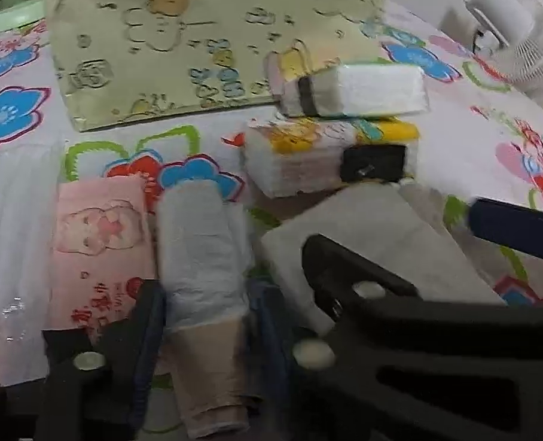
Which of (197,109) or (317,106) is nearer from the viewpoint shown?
(317,106)

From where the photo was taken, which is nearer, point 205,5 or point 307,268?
point 307,268

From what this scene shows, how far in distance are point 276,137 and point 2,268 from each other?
0.13 m

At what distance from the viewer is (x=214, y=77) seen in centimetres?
19.5

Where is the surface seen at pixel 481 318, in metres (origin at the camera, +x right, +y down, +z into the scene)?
(0.044, 0.020, 0.065)

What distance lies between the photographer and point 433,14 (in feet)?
2.34

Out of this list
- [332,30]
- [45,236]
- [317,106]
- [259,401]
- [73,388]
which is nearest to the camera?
[73,388]

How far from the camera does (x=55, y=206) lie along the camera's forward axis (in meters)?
0.15

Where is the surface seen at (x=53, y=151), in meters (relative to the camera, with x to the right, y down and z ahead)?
(-0.123, -0.039, 0.181)

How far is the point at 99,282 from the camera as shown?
12.2cm

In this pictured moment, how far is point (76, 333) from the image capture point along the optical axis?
0.11 meters

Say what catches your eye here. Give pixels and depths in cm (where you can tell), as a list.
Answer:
- pink printed pack (99, 245): 13.2 cm
- clear plastic bag (5, 235)

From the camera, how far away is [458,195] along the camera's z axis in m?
0.19

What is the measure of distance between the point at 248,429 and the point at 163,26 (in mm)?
179

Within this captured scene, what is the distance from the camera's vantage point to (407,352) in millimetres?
68

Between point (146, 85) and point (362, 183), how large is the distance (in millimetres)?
125

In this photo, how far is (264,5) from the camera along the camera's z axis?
17.0 centimetres

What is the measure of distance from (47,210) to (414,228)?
6.41 inches
